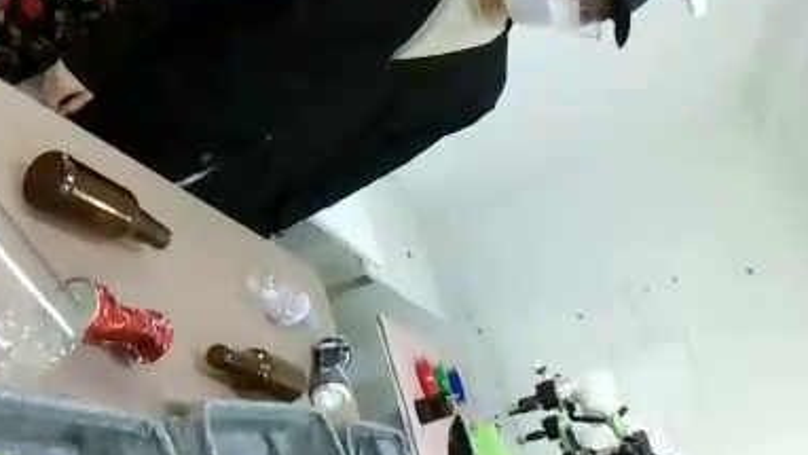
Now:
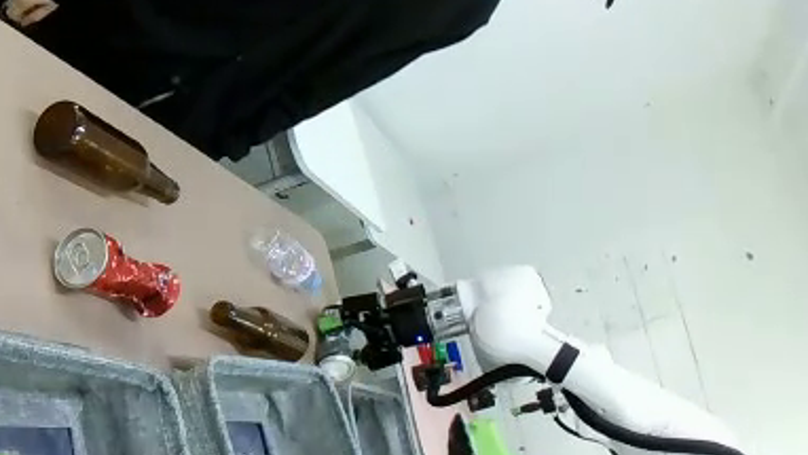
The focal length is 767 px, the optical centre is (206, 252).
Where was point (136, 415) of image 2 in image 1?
out of view
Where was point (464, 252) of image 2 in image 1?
[463, 284]
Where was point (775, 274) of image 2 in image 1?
[774, 288]
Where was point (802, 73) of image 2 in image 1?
[793, 86]
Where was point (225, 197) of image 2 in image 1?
[218, 239]
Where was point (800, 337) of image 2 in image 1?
[802, 350]
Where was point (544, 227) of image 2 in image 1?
[542, 254]
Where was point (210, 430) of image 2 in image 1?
out of view
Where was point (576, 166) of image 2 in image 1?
[571, 191]
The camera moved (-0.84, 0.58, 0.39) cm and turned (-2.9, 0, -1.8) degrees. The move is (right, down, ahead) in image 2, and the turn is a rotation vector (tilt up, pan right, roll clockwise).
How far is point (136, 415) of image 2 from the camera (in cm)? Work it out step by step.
Same point in image 1: out of view, so can't triangulate
Estimated depth ≈ 56.8 cm
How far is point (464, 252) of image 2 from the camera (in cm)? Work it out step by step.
Same point in image 1: (463, 284)
Lens distortion: too large to triangulate
Estimated depth ≈ 352.9 cm
